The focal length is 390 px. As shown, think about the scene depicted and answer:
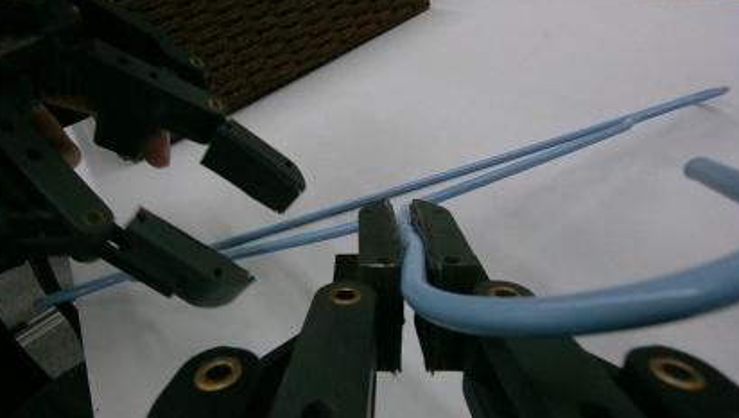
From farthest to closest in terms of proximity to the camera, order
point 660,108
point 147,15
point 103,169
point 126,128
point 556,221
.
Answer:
1. point 103,169
2. point 147,15
3. point 660,108
4. point 556,221
5. point 126,128

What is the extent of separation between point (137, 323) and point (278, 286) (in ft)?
0.26

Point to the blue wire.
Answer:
[417,264]

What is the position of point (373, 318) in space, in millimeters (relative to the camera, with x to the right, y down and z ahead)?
(1, 18, 66)

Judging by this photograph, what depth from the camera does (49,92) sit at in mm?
132

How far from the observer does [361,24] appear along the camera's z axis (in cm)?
40.7

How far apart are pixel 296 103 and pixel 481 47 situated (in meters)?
0.17

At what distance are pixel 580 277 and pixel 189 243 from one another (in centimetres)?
15.2

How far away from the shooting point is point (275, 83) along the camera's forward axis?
0.38 meters

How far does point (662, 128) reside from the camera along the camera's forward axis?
215mm

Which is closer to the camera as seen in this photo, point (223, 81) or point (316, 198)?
point (316, 198)

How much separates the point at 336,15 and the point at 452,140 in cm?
21.8

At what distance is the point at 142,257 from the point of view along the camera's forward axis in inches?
4.91

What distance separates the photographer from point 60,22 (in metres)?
0.12

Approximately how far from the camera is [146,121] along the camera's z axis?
155mm

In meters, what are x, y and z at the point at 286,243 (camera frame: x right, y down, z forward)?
(-0.046, 0.019, 0.214)

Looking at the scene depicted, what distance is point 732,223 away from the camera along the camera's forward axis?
0.16 metres

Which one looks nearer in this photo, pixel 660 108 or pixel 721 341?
pixel 721 341
